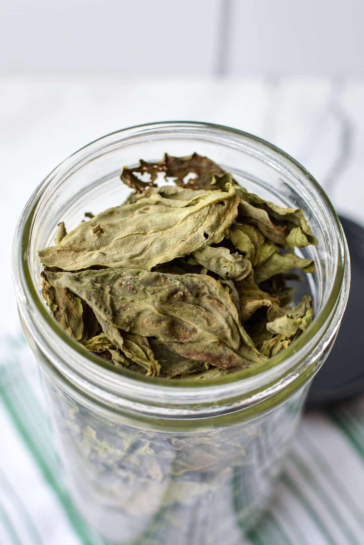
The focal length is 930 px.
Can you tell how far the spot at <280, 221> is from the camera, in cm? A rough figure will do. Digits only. 25
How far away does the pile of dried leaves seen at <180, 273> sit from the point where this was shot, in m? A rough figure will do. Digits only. 0.24
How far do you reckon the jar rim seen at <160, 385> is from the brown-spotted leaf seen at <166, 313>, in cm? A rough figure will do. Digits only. 2
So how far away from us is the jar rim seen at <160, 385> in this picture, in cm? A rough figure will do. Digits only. 21
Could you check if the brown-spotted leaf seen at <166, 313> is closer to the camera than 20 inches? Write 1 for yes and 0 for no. 1
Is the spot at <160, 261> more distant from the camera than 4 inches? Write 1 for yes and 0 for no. 1
